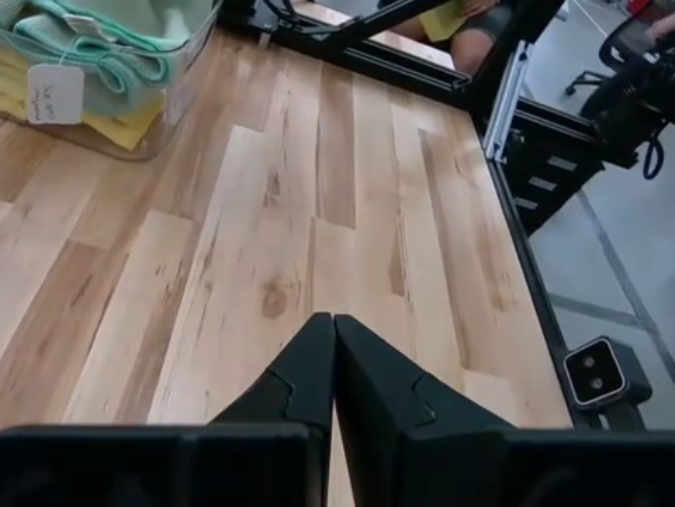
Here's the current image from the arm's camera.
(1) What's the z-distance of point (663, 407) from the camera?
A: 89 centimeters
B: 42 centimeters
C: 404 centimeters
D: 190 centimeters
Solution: D
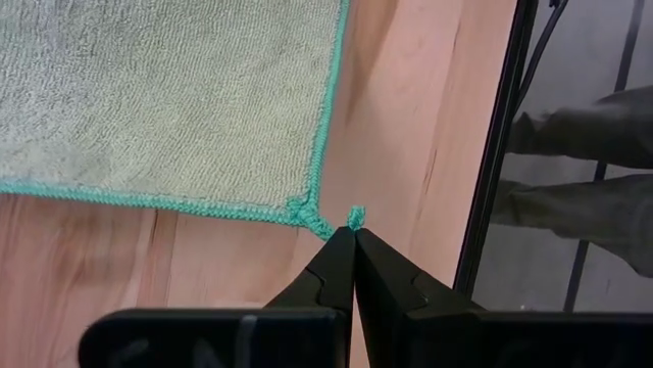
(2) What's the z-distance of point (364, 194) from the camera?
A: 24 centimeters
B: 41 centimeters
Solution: A
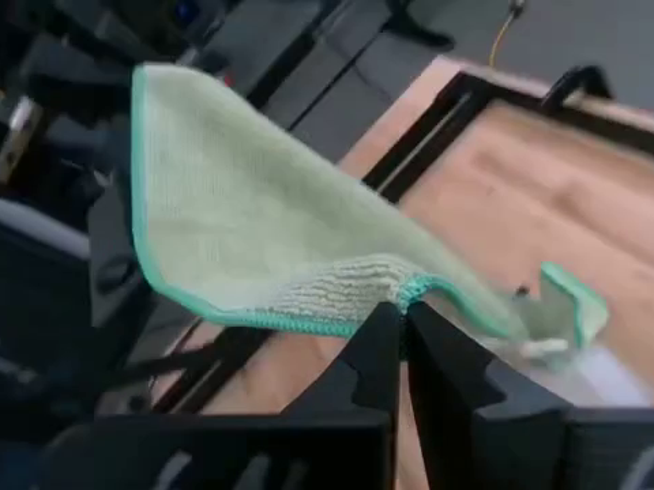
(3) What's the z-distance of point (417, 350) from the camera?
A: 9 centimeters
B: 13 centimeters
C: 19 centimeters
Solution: A
